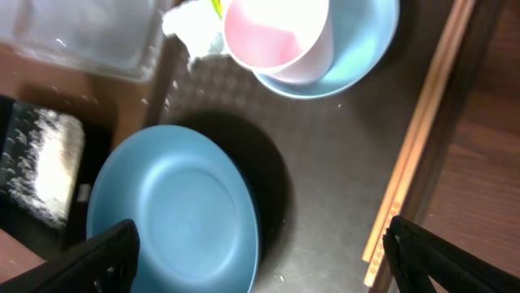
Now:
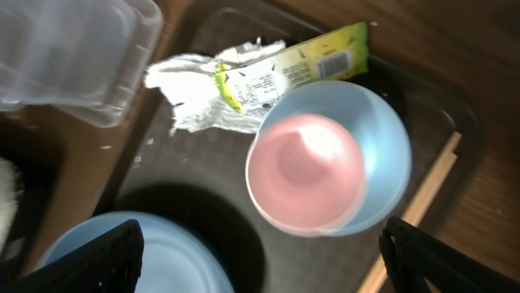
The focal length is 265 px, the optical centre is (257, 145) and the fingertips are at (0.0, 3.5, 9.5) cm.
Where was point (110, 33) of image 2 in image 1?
[138, 6]
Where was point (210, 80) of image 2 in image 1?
[209, 4]
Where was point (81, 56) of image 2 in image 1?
[122, 28]
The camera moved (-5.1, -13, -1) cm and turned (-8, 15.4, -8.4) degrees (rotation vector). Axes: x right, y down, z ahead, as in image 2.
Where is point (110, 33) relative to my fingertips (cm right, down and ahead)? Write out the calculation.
Match in image 1: (138, 6)
Lens distortion: small
Corrected for the turn = (138, 6) rotated by (8, -15.4, 8.4) degrees = (52, -105)
Parallax in y = -105 - 33 = -138 px
Pixels from centre = -105 - 145 = -250 px
Depth = (focal length * move down - pixels from centre * move ahead) / parallax = (265 * (-13) - (-250) * (-1)) / (-138) = (-3445 - 250) / (-138) = -3695 / (-138) = 26.8 cm
Right of the camera ≈ -15.2 cm
Down from the camera ≈ -11.4 cm
Offset = (right, down, depth) - fingertips = (-15.2, -11.4, 26.8) - (0.0, 3.5, 9.5) = (-15.2, -14.9, 17.3) cm
Would closing now pinch that exact spot? no
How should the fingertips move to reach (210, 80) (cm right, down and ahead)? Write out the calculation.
Match in image 1: (209, 4)
Lens distortion: small
Corrected for the turn = (209, 4) rotated by (8, -15.4, 8.4) degrees = (150, -75)
Parallax in y = -75 - 80 = -155 px
Pixels from centre = -75 - 145 = -220 px
Depth = (focal length * move down - pixels from centre * move ahead) / parallax = (265 * (-13) - (-220) * (-1)) / (-155) = (-3445 - 220) / (-155) = -3665 / (-155) = 23.6 cm
Right of the camera = (x - centre x) * depth / focal length = (210 - 257) * 23.6 / 265 = -4.2 cm
Down from the camera = (y - centre y) * depth / focal length = (80 - 145) * 23.6 / 265 = -5.8 cm
Offset = (right, down, depth) - fingertips = (-4.2, -5.8, 23.6) - (0.0, 3.5, 9.5) = (-4.2, -9.3, 14.1) cm
Would closing now pinch that exact spot? no
